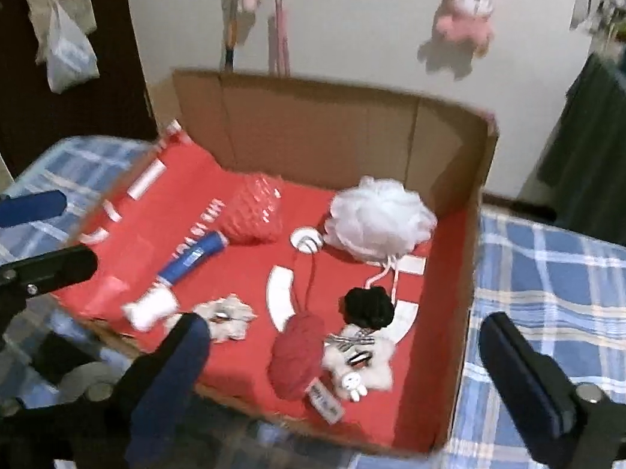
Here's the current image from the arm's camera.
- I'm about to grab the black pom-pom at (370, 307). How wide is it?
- 4.1 centimeters
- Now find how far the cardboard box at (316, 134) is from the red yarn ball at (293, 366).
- 23.3 centimeters
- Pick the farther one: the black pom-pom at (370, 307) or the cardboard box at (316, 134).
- the cardboard box
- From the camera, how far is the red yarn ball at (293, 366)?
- 24.5 centimeters
